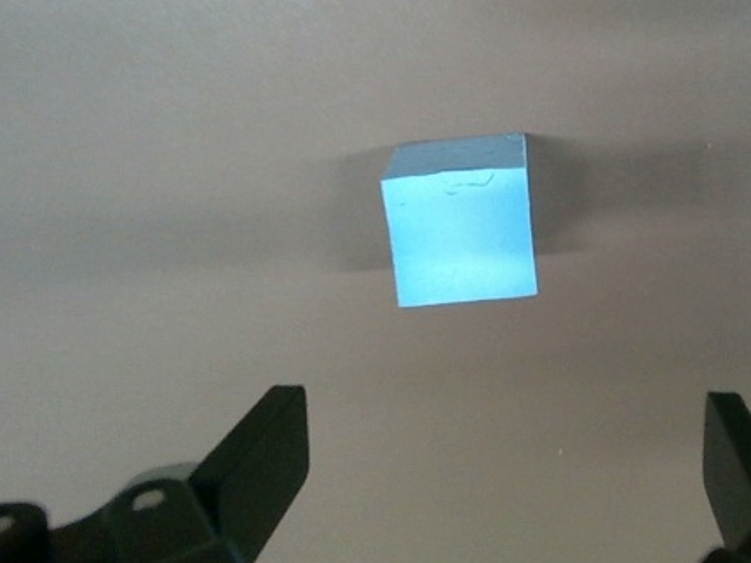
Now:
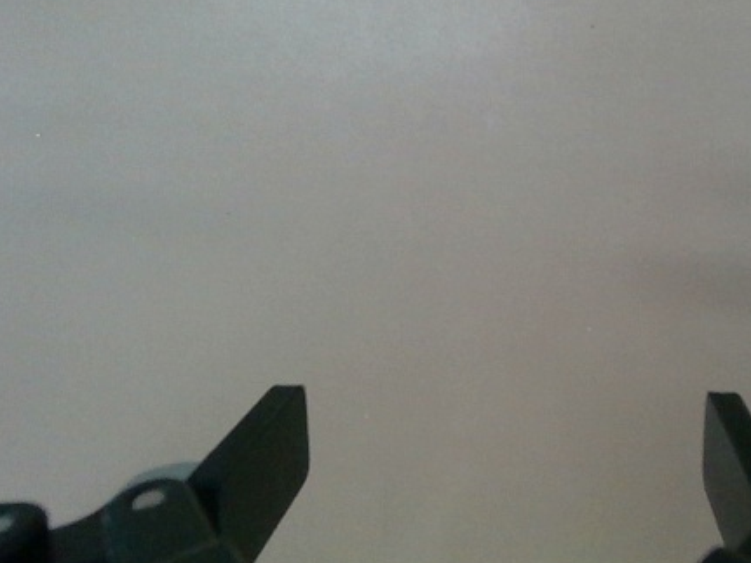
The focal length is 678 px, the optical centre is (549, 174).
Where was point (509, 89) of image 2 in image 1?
[348, 107]
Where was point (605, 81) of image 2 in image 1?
[521, 63]
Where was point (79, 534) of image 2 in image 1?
on the gripper
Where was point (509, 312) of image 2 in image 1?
[431, 459]
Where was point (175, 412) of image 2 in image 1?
out of view
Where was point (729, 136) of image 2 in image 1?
[750, 125]
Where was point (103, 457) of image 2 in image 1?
out of view
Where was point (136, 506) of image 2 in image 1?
on the gripper
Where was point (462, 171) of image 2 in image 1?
[297, 262]
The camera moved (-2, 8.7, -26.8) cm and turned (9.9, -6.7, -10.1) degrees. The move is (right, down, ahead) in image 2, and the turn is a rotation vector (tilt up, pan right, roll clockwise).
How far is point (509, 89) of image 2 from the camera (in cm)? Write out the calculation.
Match in image 1: (348, 107)
Lens distortion: small
Corrected for the turn = (348, 107) rotated by (-9.9, 6.7, 10.1) degrees = (437, 198)
Parallax in y = 198 - 89 = 109 px
Pixels from centre = 198 - 174 = 24 px
Depth = (focal length * move down - pixels from centre * move ahead) / parallax = (678 * 8.7 - 24 * (-26.8)) / 109 = (5898.6 - (-643.2)) / 109 = 6541.8 / 109 = 60.0 cm
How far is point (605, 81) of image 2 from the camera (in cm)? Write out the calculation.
Match in image 1: (521, 63)
Lens distortion: small
Corrected for the turn = (521, 63) rotated by (-9.9, 6.7, 10.1) degrees = (609, 184)
Parallax in y = 184 - 81 = 103 px
Pixels from centre = 184 - 174 = 10 px
Depth = (focal length * move down - pixels from centre * move ahead) / parallax = (678 * 8.7 - 10 * (-26.8)) / 103 = (5898.6 - (-268)) / 103 = 6166.6 / 103 = 59.9 cm
